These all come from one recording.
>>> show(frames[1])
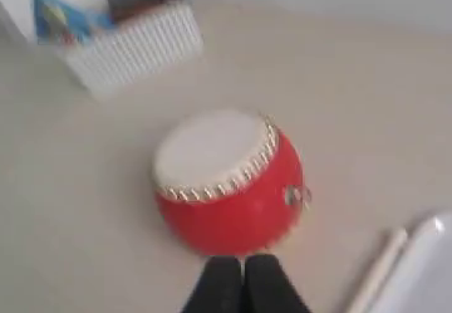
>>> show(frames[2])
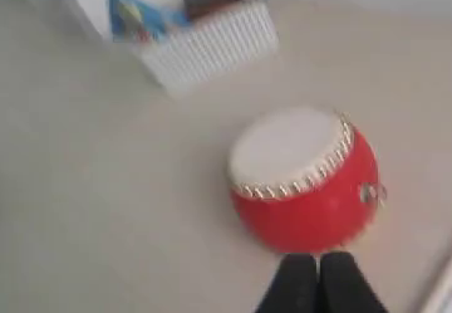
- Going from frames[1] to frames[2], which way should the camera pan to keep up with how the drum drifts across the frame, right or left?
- Right
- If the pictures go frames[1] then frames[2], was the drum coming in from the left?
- Yes
